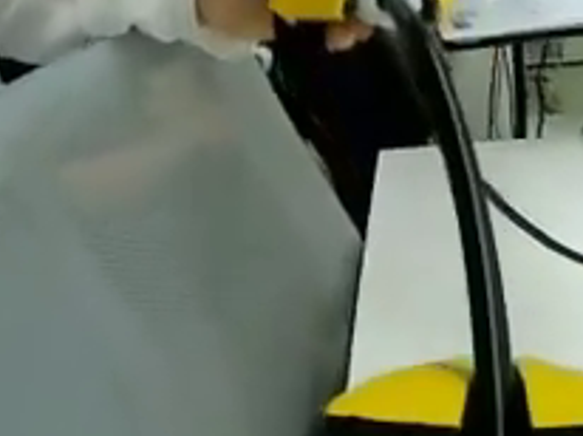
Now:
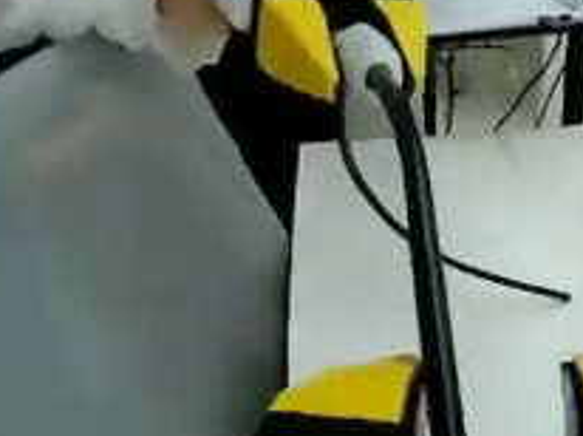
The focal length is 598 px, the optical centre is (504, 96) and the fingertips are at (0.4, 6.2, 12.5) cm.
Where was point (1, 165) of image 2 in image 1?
[30, 150]
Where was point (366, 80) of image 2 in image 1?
out of view
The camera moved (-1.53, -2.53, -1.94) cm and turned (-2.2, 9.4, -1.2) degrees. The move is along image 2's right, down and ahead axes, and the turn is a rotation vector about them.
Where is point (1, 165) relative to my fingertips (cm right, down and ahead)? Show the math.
Same point in image 1: (30, 150)
Lens distortion: too large to triangulate
Depth ≈ 21.5 cm
Right of the camera ≈ -24.8 cm
Down from the camera ≈ 3.4 cm
From the fingertips = (right, down, depth) − fingertips = (-24.8, 3.4, 21.5) − (0.4, 6.2, 12.5) = (-25.2, -2.8, 9.0) cm
Between the fingers? no
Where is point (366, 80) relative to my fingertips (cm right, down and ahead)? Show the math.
Same point in image 1: out of view, so can't triangulate
Depth ≈ 18.4 cm
Right of the camera = (x − centre x) × depth ÷ focal length = (366 − 504) × 18.4 ÷ 598 = -4.2 cm
Down from the camera = (y − centre y) × depth ÷ focal length = (80 − 96) × 18.4 ÷ 598 = -0.5 cm
From the fingertips = (right, down, depth) − fingertips = (-4.2, -0.5, 18.4) − (0.4, 6.2, 12.5) = (-4.6, -6.7, 5.9) cm
Between the fingers? no
